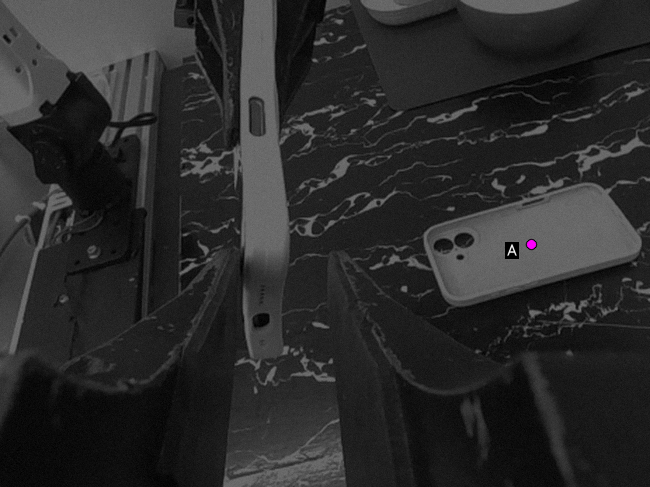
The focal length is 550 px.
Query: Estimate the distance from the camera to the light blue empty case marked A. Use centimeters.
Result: Around 43.6 cm.
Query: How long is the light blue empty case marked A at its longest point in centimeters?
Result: Around 15.3 cm.
